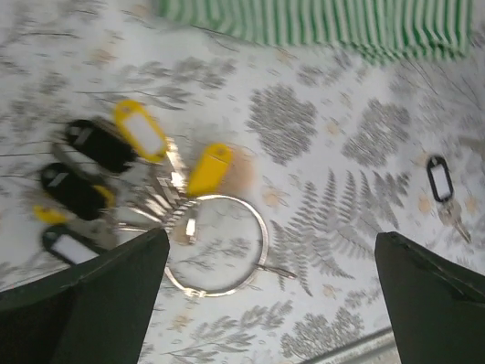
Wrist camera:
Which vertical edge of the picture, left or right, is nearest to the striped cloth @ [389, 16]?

Right

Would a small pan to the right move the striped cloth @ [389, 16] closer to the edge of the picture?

No

